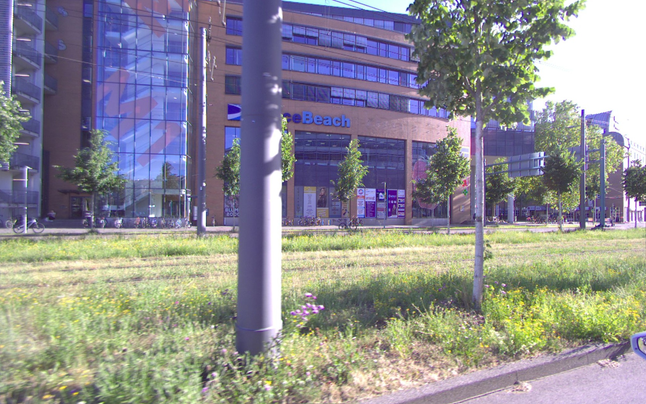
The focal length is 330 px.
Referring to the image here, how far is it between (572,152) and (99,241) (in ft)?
120

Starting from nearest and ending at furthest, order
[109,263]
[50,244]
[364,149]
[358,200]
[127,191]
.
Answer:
[109,263] < [50,244] < [127,191] < [358,200] < [364,149]

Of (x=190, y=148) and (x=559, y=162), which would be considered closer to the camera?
(x=559, y=162)

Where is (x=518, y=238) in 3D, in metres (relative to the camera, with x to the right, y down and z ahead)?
(11.00, 1.99, 18.55)

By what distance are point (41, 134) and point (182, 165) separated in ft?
44.3

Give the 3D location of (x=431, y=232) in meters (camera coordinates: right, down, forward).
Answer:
(5.94, 1.62, 18.20)

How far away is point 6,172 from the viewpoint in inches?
1153

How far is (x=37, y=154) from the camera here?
31.0 metres

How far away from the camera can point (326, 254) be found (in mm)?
11735

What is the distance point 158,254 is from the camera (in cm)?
1127

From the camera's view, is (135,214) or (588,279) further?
(135,214)

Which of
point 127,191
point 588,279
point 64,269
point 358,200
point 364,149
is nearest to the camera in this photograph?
point 588,279

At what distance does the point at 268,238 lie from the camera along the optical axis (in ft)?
9.23

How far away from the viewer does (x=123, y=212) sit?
3255cm

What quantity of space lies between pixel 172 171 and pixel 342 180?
60.2ft

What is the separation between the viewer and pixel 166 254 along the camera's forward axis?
37.7ft

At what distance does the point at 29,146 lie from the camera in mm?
30899

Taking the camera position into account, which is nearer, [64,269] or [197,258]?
[64,269]

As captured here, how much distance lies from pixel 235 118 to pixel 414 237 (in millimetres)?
15866

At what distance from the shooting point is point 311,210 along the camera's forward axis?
38.3m

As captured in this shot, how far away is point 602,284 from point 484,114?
4.25m

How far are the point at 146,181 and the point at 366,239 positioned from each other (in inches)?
1034

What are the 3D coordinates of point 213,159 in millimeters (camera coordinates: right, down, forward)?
(-11720, -4372, 35742)
